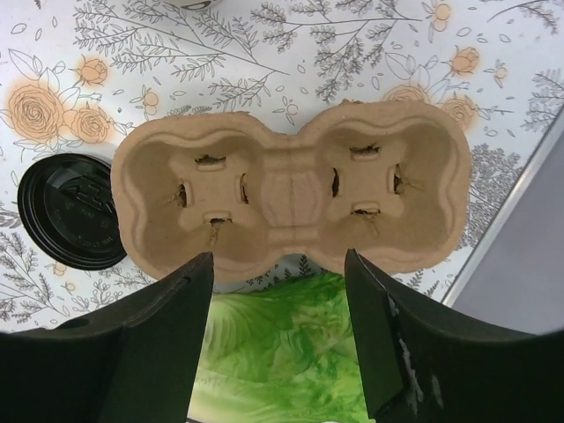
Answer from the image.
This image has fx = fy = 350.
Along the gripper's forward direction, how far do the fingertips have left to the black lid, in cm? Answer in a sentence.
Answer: The forward offset of the black lid from the gripper's fingertips along the approach axis is 9.8cm.
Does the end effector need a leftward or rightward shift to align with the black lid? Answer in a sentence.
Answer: For alignment with the black lid, the direction of travel is left.
